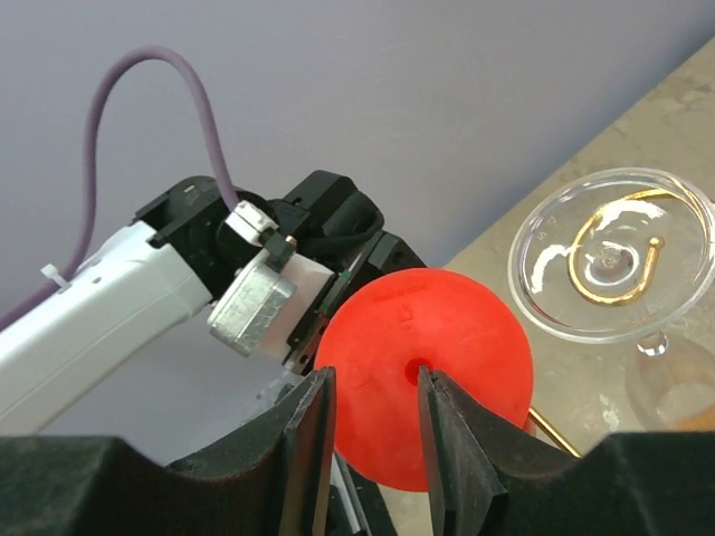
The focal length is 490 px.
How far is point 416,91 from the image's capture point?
53.6 centimetres

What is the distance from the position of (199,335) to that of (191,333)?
0.45 inches

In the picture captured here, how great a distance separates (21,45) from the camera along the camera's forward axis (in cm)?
41.1

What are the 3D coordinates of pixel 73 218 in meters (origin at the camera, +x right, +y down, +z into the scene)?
(-0.286, -0.050, 0.503)

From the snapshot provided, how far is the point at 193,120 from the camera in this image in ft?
1.587

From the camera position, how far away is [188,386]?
693mm

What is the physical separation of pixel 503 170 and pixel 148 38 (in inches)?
16.95

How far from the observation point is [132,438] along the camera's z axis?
0.714m

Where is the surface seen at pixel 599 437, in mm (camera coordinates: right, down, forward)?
(230, 161, 445)

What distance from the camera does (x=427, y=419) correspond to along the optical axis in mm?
126

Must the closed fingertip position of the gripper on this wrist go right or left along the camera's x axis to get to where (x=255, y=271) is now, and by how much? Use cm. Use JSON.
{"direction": "left", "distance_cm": 5.6}

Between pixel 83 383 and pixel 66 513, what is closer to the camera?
pixel 66 513

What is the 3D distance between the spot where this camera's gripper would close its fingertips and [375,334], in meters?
0.021

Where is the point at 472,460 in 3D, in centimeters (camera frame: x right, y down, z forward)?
(1.7, 2.9, 7.1)

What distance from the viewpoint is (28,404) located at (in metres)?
0.270

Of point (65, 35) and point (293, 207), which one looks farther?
point (65, 35)

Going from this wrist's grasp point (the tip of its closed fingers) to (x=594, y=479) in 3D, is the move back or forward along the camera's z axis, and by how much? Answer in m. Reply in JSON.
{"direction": "back", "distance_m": 0.110}

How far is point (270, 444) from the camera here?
7.8cm

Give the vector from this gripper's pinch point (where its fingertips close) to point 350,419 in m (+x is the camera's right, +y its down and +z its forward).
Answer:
(-0.009, 0.022, 0.014)

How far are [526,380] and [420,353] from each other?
3.5cm

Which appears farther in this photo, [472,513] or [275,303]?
[275,303]

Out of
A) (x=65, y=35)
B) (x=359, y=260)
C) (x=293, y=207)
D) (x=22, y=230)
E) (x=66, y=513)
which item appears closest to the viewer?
(x=66, y=513)

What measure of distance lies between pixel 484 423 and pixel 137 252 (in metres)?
0.251

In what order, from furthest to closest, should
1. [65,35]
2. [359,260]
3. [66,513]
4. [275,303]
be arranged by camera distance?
[65,35] > [359,260] > [275,303] > [66,513]

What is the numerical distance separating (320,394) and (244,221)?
0.156 m

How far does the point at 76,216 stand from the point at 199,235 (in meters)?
0.283

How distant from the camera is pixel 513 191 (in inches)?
25.76
